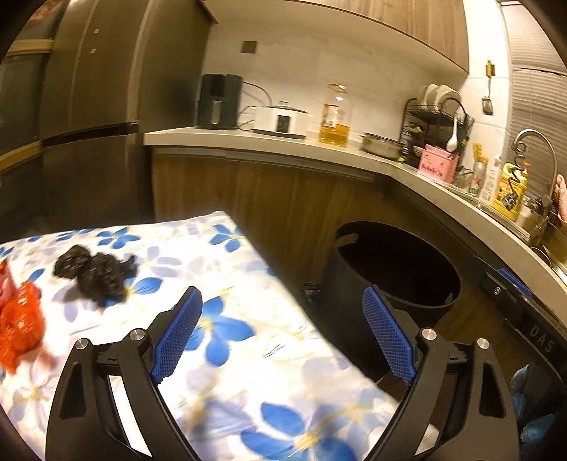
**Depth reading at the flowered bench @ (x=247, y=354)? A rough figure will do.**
20 cm

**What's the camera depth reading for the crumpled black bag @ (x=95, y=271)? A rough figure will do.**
19 cm

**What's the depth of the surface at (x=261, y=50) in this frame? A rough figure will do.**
97 cm

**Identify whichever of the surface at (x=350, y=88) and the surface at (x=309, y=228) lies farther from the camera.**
The surface at (x=350, y=88)

